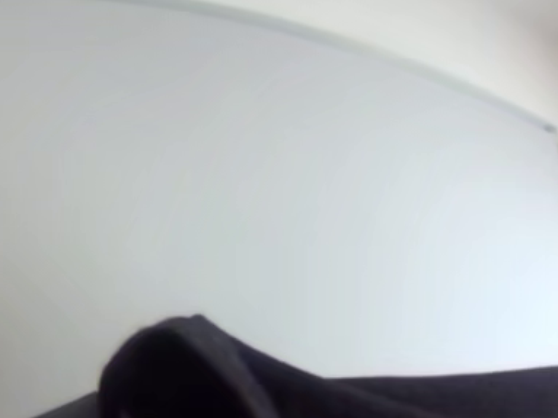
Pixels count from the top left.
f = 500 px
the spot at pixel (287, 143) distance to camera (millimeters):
921
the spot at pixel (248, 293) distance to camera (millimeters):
786
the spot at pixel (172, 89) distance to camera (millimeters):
871
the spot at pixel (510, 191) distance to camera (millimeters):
1150
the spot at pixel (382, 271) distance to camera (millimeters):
904
